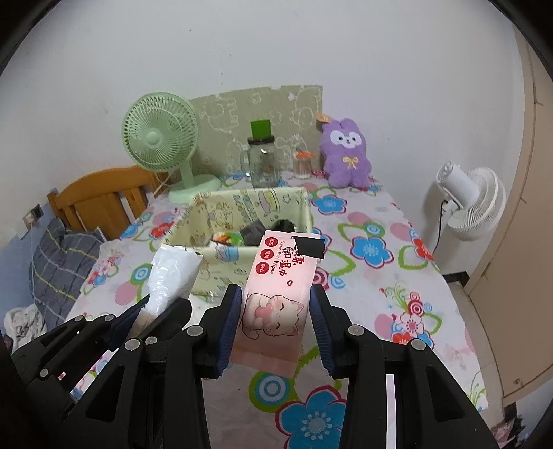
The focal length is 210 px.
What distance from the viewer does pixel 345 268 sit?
1.057 feet

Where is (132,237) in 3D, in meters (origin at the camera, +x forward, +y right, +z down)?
(0.451, -0.358, 0.001)

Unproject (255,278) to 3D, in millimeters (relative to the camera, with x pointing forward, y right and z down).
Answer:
(125, -11, 25)

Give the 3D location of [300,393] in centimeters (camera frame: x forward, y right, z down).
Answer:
(18.3, 2.8, 17.0)

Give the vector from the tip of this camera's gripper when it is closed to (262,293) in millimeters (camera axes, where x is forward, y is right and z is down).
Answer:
(-10, -8, -4)

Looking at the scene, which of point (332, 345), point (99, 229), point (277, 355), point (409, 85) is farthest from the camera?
point (99, 229)

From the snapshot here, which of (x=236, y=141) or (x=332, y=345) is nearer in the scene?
(x=332, y=345)

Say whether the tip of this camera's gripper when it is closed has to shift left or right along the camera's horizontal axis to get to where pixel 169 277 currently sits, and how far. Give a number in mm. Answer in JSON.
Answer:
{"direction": "left", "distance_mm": 73}

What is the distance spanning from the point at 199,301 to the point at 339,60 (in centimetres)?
70.1

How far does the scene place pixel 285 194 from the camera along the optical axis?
1.134ft

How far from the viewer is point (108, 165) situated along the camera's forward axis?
2.163 feet

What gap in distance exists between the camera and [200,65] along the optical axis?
466 mm

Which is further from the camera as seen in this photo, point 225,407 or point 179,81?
point 179,81

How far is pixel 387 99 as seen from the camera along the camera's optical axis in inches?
19.75

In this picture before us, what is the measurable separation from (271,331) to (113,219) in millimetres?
1036

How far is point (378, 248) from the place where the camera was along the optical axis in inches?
13.87

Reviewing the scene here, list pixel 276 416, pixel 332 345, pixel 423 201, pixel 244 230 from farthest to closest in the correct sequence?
pixel 423 201
pixel 244 230
pixel 276 416
pixel 332 345

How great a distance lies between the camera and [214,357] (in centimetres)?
6.7

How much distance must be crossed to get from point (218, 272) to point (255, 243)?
71 millimetres

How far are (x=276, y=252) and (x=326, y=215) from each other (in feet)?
1.104

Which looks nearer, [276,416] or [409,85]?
[276,416]

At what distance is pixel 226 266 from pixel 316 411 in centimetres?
19.6

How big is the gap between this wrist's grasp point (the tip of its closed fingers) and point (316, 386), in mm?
147

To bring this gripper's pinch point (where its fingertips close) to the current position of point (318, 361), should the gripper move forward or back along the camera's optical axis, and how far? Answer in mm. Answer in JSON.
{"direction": "forward", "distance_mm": 83}

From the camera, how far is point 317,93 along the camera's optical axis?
1.715ft

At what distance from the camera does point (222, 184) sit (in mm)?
631

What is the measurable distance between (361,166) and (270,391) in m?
0.542
